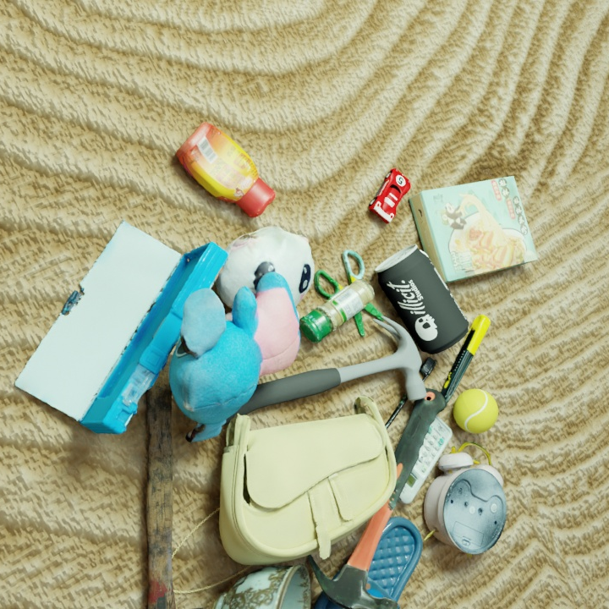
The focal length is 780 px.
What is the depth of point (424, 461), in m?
1.09
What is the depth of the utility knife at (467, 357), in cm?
116.6
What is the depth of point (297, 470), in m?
0.91
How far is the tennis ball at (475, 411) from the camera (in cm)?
114.0
